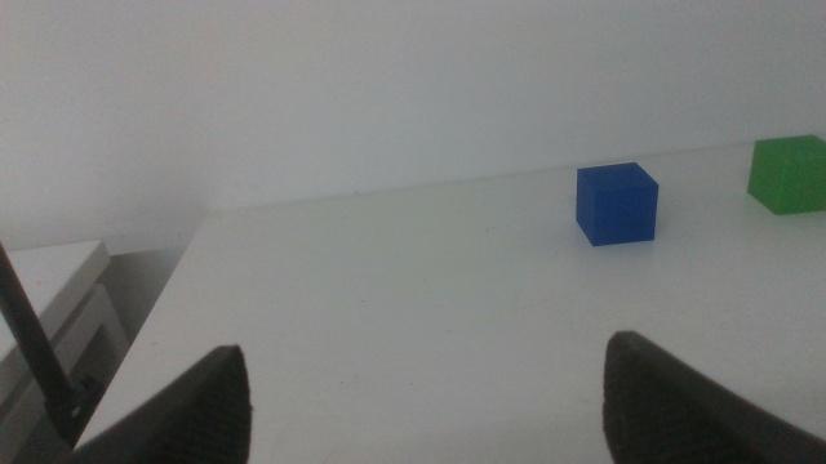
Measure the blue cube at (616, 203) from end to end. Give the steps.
True size ~ 7.2 cm
Endpoints: (616, 164), (616, 244)
Apparent size = 244 - 164 = 80 px
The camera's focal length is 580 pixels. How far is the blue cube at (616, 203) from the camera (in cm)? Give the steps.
Depth = focal length * true size / apparent size = 580 * 7.2 / 80 = 52.2 cm
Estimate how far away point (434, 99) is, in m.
0.62
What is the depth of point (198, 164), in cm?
64.0
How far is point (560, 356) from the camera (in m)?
0.38
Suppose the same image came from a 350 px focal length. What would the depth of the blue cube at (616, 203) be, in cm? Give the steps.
Depth = focal length * true size / apparent size = 350 * 7.2 / 80 = 31.5 cm
